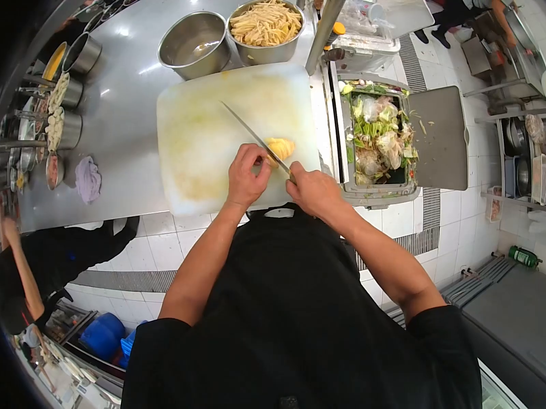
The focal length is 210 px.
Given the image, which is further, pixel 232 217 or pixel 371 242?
pixel 232 217

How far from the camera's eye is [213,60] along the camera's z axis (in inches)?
15.86

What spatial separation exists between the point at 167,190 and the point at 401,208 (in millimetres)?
1534

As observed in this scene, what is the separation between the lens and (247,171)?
1.339 ft

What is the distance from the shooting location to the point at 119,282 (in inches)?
61.63

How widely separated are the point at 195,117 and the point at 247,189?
23.1 centimetres

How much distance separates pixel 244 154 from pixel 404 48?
77.75 inches

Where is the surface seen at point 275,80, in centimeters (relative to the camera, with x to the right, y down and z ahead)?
(-0.2, -29.6, 43.8)

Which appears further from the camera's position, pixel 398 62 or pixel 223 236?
pixel 398 62

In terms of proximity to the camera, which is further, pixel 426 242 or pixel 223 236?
pixel 426 242

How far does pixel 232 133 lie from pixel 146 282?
180.0 centimetres

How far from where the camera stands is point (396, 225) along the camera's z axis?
4.583 feet

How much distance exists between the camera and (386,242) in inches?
12.51

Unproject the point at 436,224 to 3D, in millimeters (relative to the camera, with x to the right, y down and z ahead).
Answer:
(1425, 179, 1427)

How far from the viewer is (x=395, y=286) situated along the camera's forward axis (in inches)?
11.26

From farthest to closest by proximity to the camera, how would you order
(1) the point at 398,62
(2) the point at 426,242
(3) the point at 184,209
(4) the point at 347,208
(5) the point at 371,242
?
(2) the point at 426,242 → (1) the point at 398,62 → (3) the point at 184,209 → (4) the point at 347,208 → (5) the point at 371,242

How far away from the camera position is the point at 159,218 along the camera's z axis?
1426 mm

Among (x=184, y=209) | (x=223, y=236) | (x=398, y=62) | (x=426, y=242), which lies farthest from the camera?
(x=426, y=242)

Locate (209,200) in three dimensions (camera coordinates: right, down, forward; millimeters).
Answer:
(-154, -9, 490)

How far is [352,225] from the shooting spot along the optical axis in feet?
1.107

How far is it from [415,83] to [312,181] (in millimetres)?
1751

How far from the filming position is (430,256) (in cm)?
147.4

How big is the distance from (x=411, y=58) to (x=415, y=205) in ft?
4.427
